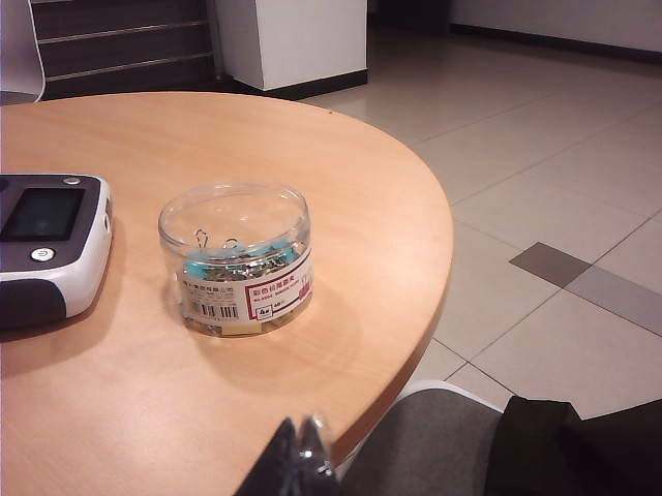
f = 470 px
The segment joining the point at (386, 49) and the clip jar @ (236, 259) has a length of 15ft.
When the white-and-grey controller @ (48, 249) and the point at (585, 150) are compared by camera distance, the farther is the point at (585, 150).
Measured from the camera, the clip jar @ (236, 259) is 1ft away.
